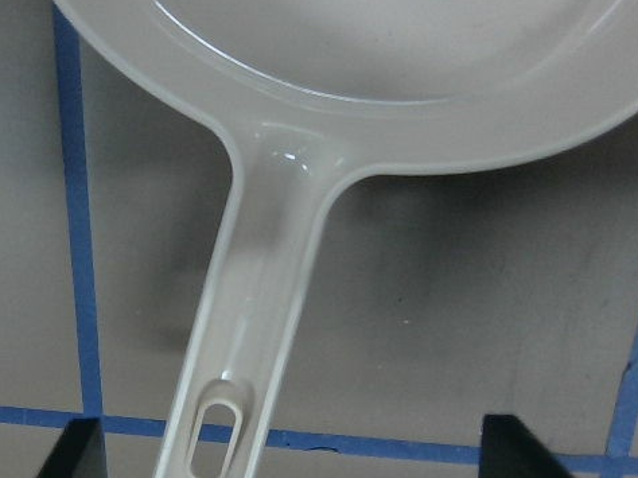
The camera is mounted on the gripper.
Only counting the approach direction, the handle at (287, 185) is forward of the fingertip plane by 6.6 centimetres.
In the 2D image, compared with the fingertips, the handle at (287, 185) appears higher.
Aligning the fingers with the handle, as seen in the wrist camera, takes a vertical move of 5.5 centimetres up.
